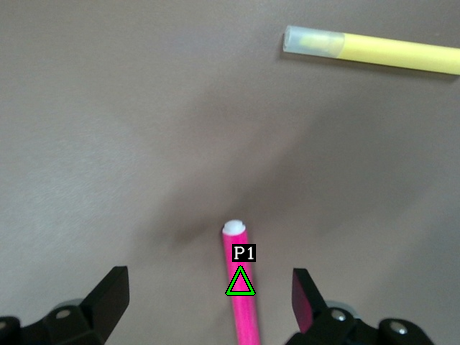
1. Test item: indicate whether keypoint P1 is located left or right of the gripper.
Confirmed: right.
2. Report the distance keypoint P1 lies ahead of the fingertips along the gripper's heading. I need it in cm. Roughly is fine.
3 cm.
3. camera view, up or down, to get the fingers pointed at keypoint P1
Should be down.
